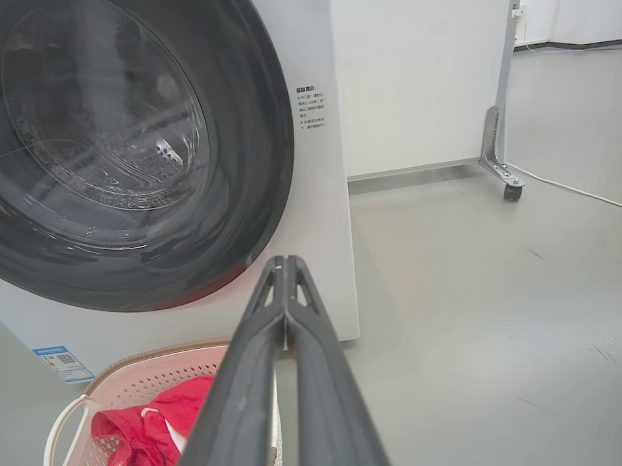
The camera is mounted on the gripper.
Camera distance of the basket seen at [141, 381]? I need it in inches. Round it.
20
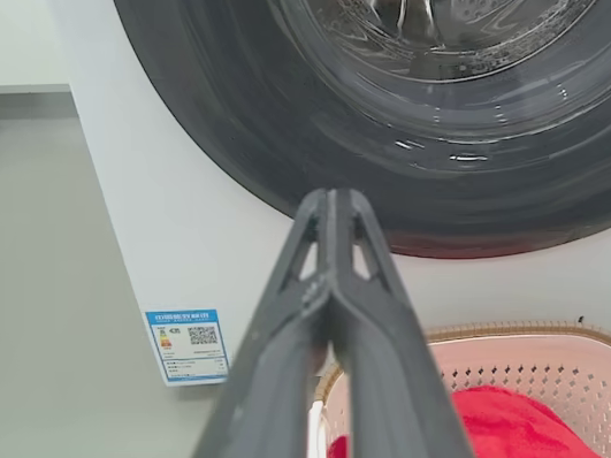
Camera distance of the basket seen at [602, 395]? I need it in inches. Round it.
20
